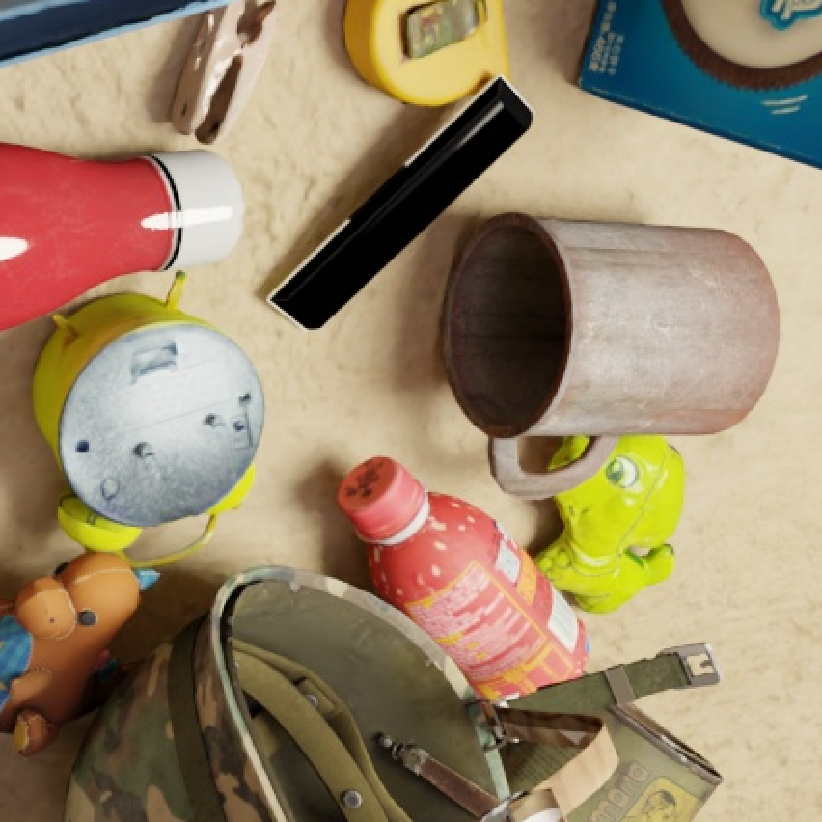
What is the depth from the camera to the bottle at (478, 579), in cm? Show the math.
Opposite edges: (350, 469), (563, 682)
Real size across the view ≈ 12.9 cm
Size in the image = √((563 - 350)² + (682 - 469)²) = 301 px
Focal length ≈ 1770 px
Distance = focal length · real size / size in the image = 1770 · 12.9 / 301 = 75.9 cm
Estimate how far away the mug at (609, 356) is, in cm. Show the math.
Opposite edges: (439, 348), (779, 348)
Real size across the view ≈ 14.0 cm
Size in the image = 779 - 439 = 340 px
Distance = focal length · real size / size in the image = 1770 · 14.0 / 340 = 72.9 cm
